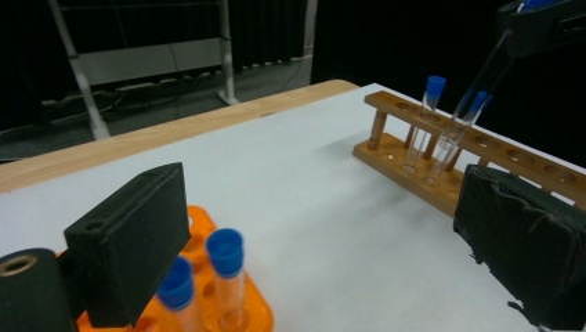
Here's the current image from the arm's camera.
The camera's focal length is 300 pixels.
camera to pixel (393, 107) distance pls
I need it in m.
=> Looks like 0.335 m.
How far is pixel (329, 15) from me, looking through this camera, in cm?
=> 136.3 cm, roughly.
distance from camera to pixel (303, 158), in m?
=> Roughly 0.392 m.
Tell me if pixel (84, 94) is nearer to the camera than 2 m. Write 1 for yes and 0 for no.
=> 1
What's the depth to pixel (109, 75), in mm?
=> 1481 mm from the camera.
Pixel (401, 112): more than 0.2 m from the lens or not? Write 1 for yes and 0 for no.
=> 1
